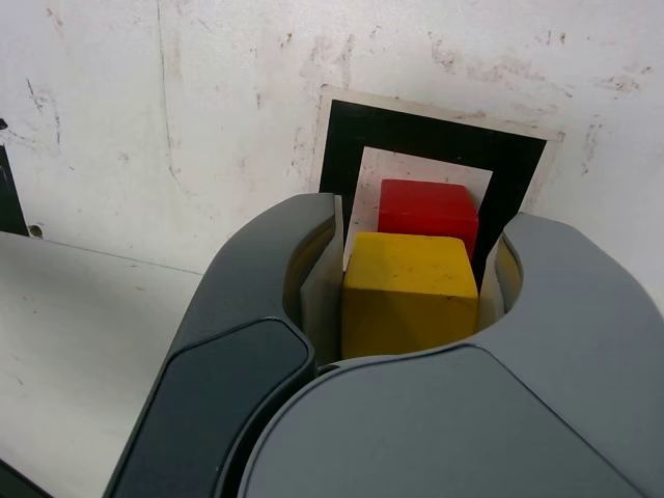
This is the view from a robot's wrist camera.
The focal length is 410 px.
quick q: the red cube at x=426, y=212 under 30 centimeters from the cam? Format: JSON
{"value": true}

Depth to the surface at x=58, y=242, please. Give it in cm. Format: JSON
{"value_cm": 24.3}

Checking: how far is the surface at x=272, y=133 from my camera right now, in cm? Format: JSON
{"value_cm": 19.4}

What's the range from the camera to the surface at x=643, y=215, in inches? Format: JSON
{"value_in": 7.4}

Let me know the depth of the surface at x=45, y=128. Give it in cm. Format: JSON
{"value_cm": 20.8}

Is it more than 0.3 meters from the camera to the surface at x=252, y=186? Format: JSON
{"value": false}

